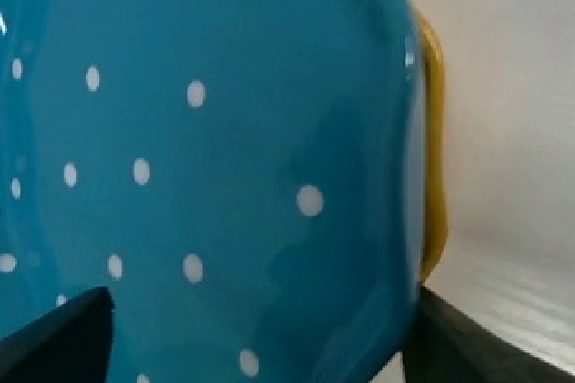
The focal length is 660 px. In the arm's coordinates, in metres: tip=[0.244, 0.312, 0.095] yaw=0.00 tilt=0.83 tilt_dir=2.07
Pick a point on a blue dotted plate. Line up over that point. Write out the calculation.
Blue dotted plate: pixel (180, 80)
Going straight down, the gripper lands at: (303, 274)
Offset right in the picture ≈ -0.041 m
Offset up in the picture ≈ 0.052 m
Picture right, in the arm's axes = (cos(yaw), sin(yaw)) = (cos(0.00), sin(0.00)) = (1.000, 0.000)
Picture up, in the arm's axes = (-sin(yaw), cos(yaw)) = (0.000, 1.000)
Move = offset right × picture right + offset up × picture up = -0.041 × (1.000, 0.000) + 0.052 × (0.000, 1.000) = (-0.041, 0.052) m
Goal = tip + move = (0.244, 0.312) + (-0.041, 0.052) = (0.203, 0.364) m
Length of the move = √((-0.041)² + 0.052²) = 0.066 m
Lined up already (within 0.02 m)? 0.066 ≥ 0.02, so no
